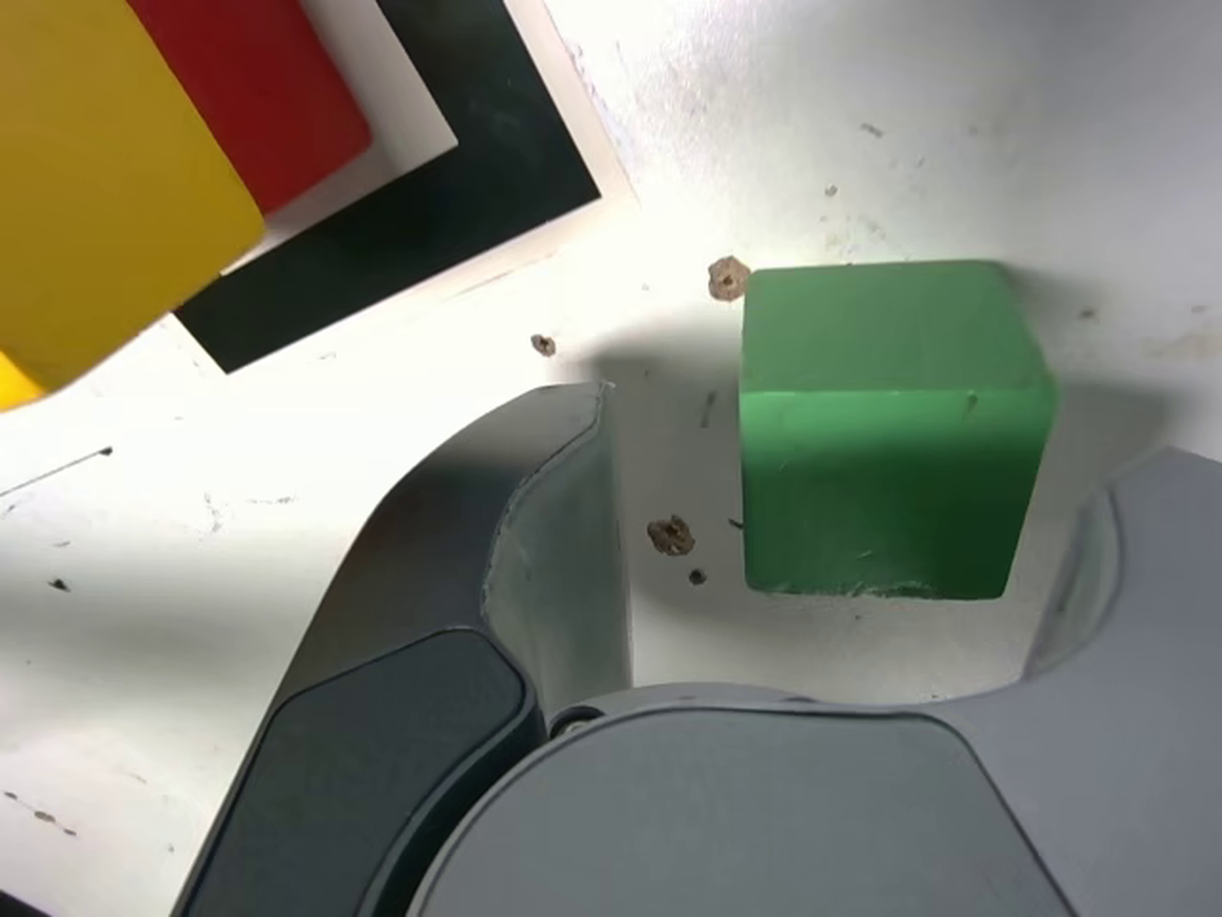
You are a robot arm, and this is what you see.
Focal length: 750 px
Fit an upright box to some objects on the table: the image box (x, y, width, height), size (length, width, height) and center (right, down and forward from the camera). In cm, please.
1. green cube: [741, 262, 315, 338]; [3.9, 3.8, 4.0]; [4.3, -0.7, 12.2] cm

